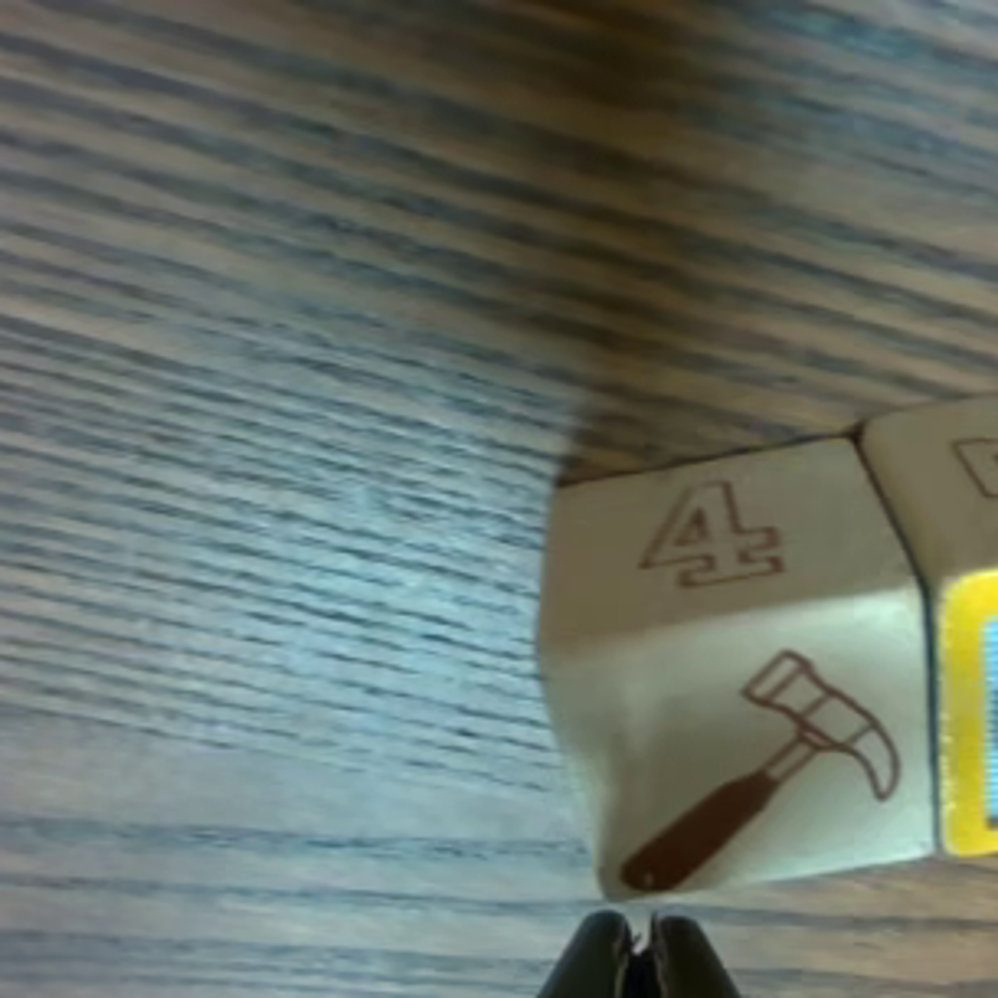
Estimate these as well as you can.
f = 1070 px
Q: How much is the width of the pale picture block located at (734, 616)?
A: around 0.029 metres
